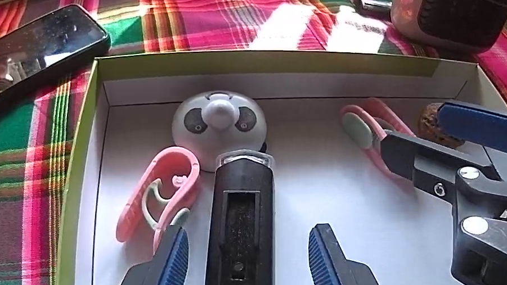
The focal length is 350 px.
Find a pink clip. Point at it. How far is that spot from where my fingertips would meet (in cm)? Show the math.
Where the fingertips would meet: at (246, 235), depth ≈ 13.1 cm
Pink clip: at (173, 167), depth ≈ 14.8 cm
Forward = object depth - fingertip depth = 14.8 - 13.1 = 1.7 cm
Right of the fingertips ≈ -3.2 cm
Down from the fingertips ≈ -2.5 cm
Straight-line distance = √(forward² + right² + down²) = √(1.7² + (-3.2)² + (-2.5)²) = 4.4 cm
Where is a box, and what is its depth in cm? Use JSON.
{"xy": [389, 226], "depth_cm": 15.6}
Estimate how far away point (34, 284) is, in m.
0.122
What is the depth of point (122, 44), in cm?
22.1
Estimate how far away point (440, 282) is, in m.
0.139
